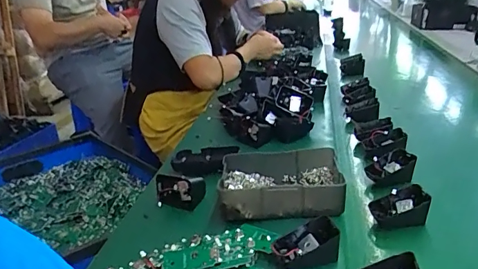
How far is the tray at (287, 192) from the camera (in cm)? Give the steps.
Edges: (218, 187), (345, 181)
Real span ≈ 17.5 cm
Span in the image = √((345 - 218)² + (187 - 181)²) = 127 px
Focal length ≈ 410 px
Depth = focal length × real span / span in the image = 410 × 17.5 / 127 = 56.5 cm
